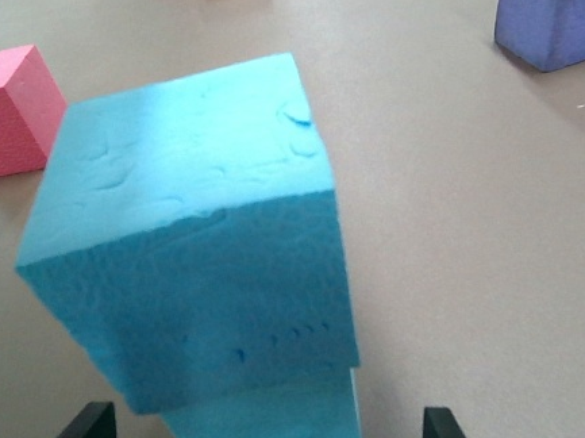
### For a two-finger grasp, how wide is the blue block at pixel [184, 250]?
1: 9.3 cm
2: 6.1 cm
2: 6.1 cm

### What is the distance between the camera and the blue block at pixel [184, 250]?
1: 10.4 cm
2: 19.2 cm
1: 10.4 cm

